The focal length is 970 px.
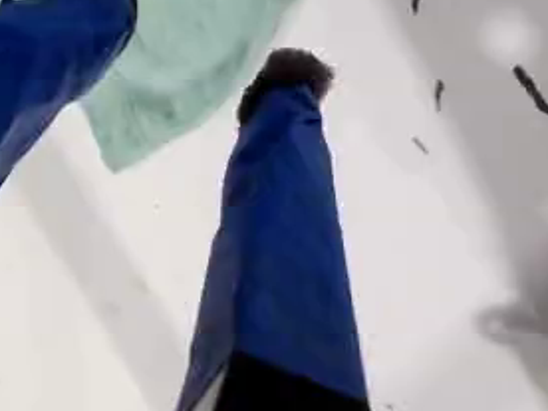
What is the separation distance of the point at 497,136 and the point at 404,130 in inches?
0.99

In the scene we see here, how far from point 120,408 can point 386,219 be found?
157 millimetres

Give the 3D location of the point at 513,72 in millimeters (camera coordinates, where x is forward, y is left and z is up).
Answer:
(240, -59, 33)

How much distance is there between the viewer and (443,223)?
0.883 ft

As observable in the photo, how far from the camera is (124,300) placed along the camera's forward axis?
0.354 meters

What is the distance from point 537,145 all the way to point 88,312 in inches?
7.43

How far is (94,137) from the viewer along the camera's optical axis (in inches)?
12.77

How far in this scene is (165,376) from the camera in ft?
1.189

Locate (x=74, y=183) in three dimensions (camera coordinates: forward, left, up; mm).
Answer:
(339, 70, 8)

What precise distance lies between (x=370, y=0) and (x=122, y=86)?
96 millimetres

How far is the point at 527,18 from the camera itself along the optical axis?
0.760ft

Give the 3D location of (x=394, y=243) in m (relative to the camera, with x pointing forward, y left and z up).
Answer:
(0.281, -0.034, -0.011)

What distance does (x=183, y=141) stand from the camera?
31.0 centimetres

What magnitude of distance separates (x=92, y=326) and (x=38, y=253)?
0.034 metres

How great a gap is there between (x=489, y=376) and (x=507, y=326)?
1.9 centimetres

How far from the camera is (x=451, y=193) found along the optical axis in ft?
0.863

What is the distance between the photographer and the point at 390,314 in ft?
0.958

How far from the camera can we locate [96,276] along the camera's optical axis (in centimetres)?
35.5
